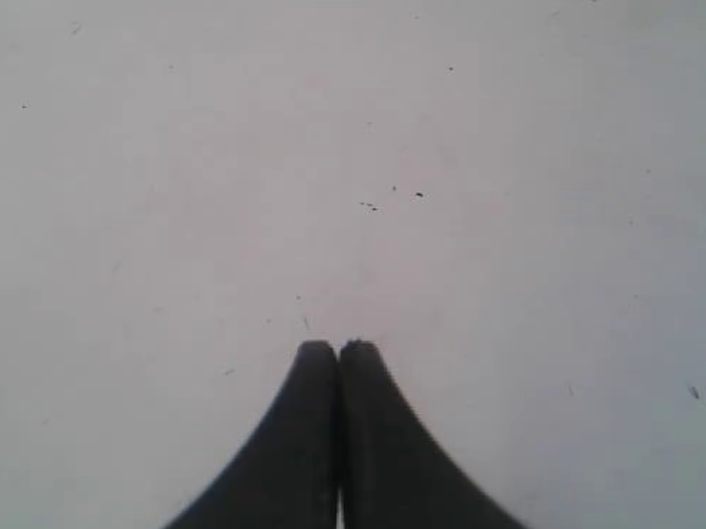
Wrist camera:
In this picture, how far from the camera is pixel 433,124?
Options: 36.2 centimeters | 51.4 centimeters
36.2 centimeters
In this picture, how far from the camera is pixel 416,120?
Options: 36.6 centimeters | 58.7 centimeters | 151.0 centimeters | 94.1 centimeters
36.6 centimeters
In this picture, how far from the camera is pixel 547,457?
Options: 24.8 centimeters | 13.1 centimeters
24.8 centimeters
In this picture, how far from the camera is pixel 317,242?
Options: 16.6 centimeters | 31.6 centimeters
31.6 centimeters
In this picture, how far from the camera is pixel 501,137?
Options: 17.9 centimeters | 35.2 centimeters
35.2 centimeters
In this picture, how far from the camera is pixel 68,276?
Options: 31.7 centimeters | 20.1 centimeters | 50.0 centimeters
31.7 centimeters
